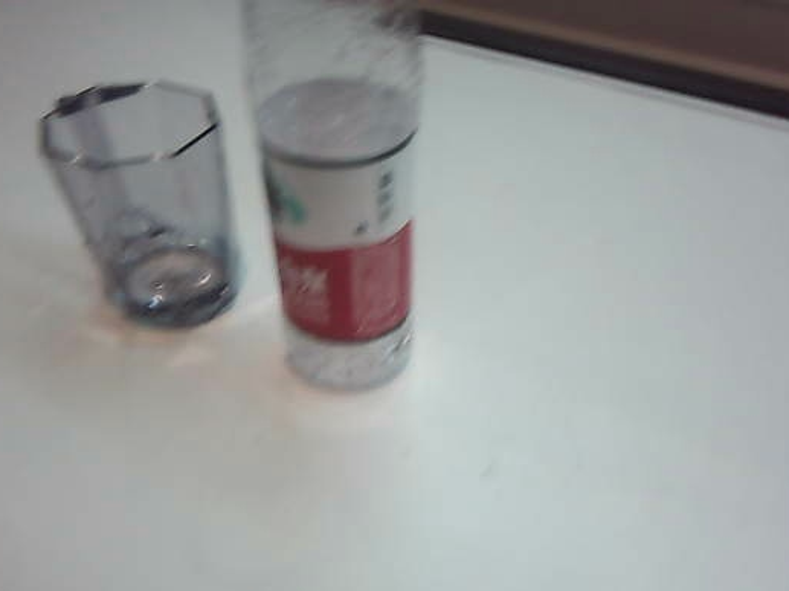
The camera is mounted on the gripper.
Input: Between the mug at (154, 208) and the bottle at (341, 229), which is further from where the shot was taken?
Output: the mug
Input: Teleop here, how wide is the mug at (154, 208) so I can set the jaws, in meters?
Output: 0.070 m
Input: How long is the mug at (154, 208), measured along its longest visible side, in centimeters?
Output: 11.6 cm
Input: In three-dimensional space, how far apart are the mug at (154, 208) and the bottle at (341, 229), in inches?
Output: 3.9 in
